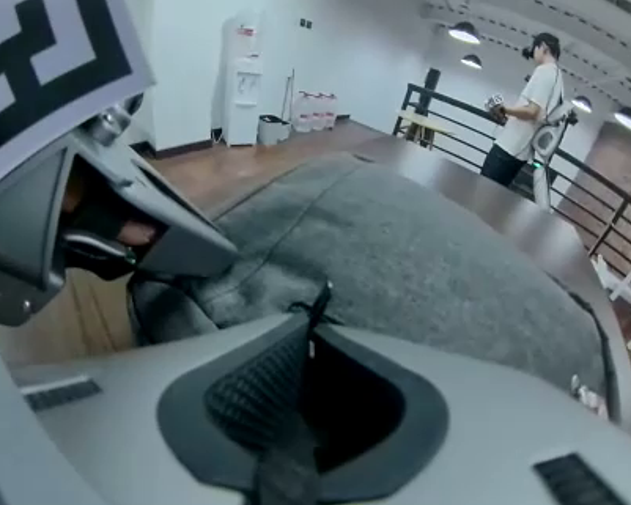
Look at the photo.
Give an estimate of the distance between the spot at (313, 73) and the bag at (441, 254).
a: 227.1 cm
b: 335.0 cm
c: 494.1 cm
=> b
The bag at (441, 254) — depth?
a: 5.7 cm
b: 14.7 cm
c: 23.8 cm
d: 9.1 cm
=> b
Is the spot at (222, 265) less than 40 cm out from the lens?
a: Yes
b: No
=> a
closer to camera: the spot at (125, 197) or the spot at (186, 140)?
a: the spot at (125, 197)
b: the spot at (186, 140)
=> a
Need the farther of the spot at (411, 167) and the spot at (313, 73) from the camera.
a: the spot at (411, 167)
b: the spot at (313, 73)
=> b
Give me the range from the camera to the spot at (252, 139).
a: 223.9 cm
b: 56.2 cm
c: 112.1 cm
=> a
How far does the camera sit from the spot at (241, 5)?
a: 75.5 cm
b: 137.4 cm
=> b
